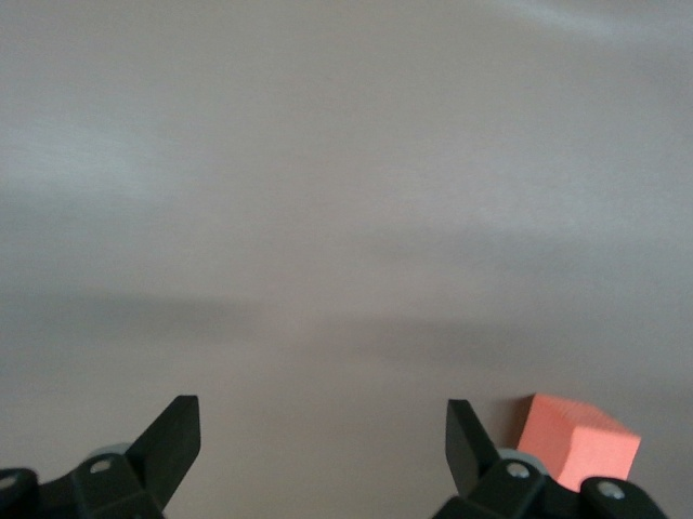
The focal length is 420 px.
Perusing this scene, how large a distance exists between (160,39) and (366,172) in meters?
0.182

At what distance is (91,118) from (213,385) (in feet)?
0.746

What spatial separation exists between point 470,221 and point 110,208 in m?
0.286

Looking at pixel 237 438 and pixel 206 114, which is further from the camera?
pixel 237 438

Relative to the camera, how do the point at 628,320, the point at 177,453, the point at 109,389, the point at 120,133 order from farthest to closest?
the point at 628,320, the point at 109,389, the point at 120,133, the point at 177,453

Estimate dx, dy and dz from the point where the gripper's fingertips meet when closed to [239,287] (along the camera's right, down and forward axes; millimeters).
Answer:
(-78, -44, 174)

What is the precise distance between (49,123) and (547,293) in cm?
42.0

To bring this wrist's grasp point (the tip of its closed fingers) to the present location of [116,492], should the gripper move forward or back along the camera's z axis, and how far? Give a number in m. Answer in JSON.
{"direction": "back", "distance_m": 0.068}

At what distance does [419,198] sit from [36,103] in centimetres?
29.6

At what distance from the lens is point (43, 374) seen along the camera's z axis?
332 millimetres

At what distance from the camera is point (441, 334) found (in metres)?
0.361

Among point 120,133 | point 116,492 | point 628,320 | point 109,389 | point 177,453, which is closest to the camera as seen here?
point 116,492

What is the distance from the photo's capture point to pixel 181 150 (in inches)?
12.60

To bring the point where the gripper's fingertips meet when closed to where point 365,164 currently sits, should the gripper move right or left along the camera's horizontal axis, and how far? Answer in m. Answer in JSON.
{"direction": "right", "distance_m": 0.023}

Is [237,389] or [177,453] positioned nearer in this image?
[177,453]

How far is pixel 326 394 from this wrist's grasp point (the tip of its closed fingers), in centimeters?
20.0

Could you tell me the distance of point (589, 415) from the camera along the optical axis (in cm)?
35.5

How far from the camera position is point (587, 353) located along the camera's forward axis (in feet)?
1.240

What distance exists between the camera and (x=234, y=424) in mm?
354

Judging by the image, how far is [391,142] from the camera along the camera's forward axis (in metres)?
0.335

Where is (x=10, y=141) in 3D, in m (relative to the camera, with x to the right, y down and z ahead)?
(-0.250, -0.091, 0.307)

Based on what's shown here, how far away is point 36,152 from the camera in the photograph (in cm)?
31.0

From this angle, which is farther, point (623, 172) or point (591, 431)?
point (623, 172)

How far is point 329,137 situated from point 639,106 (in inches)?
10.40

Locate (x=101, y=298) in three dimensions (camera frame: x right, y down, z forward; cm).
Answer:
(-19.6, 2.7, 32.9)

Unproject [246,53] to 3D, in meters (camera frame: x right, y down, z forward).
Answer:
(-0.078, -0.160, 0.315)

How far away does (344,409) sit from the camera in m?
0.361
